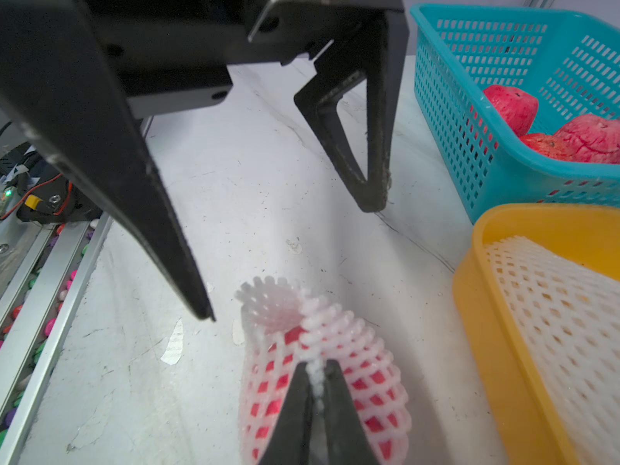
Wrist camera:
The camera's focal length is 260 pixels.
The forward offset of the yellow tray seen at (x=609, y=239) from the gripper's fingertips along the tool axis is 12.2 cm.
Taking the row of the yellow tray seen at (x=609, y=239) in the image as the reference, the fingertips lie below it.
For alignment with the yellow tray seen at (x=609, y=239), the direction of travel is right.
